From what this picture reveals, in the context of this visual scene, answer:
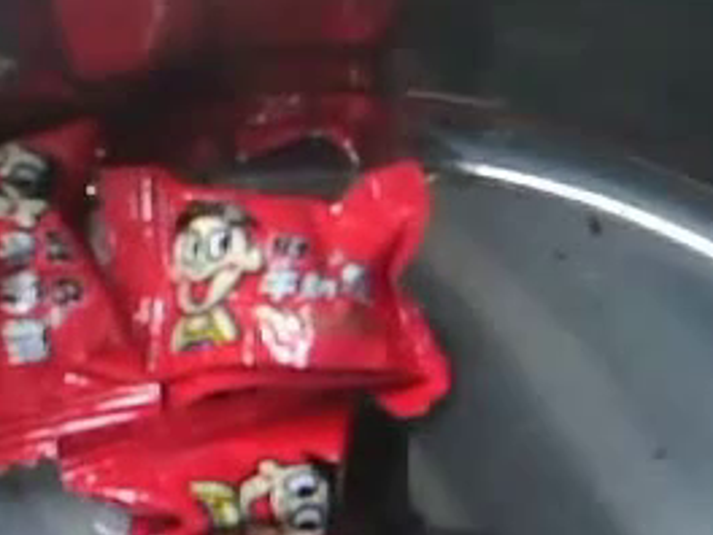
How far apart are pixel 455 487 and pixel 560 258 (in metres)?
0.03

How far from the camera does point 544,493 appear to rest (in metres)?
0.14

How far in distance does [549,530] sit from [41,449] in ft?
0.18

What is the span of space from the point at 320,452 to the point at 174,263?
0.080 ft

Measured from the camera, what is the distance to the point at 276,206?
0.14 meters

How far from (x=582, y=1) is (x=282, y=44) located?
0.097 feet

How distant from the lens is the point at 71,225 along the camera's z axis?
0.447 ft

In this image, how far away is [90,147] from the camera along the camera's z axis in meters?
0.14

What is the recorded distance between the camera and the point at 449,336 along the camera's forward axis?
14.5 cm

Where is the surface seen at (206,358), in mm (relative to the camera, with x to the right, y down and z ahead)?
(-15, 9, 129)

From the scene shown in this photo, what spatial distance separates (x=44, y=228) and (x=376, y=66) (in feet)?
0.12

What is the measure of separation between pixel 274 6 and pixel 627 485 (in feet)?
0.21

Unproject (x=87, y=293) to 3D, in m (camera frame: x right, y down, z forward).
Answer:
(-0.027, 0.003, 0.133)

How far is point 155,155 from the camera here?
5.62 inches

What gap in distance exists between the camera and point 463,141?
0.478 ft

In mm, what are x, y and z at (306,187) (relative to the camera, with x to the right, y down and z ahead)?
(-5, -9, 145)

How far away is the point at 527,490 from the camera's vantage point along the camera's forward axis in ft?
0.47

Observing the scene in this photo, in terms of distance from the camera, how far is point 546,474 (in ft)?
0.47
